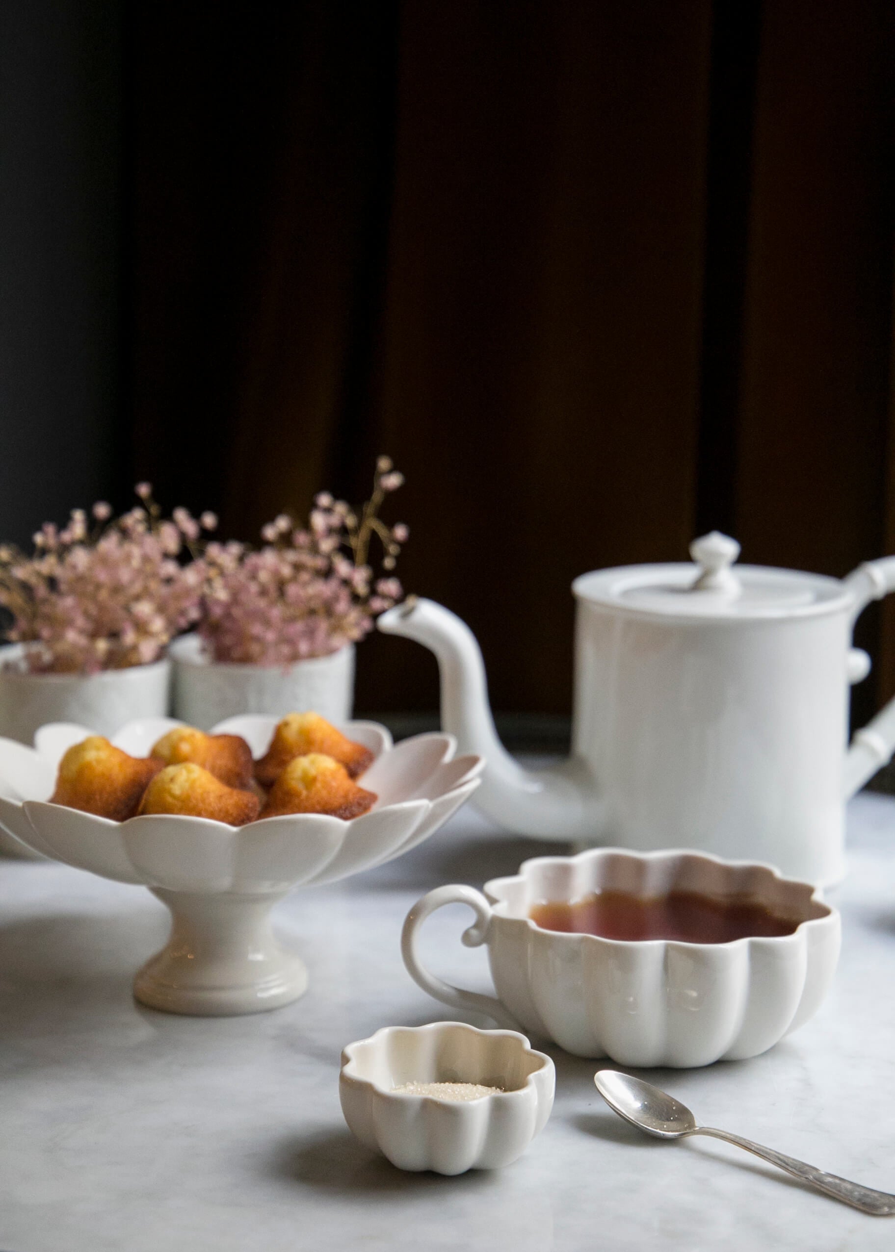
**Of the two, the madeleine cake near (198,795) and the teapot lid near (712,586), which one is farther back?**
the teapot lid

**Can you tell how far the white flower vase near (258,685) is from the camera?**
97.2 cm

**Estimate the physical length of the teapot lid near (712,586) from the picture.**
11.6 cm

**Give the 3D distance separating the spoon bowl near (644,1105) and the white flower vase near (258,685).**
35.5 cm

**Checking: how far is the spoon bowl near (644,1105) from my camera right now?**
67.7 cm

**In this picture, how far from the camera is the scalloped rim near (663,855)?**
77.6 cm

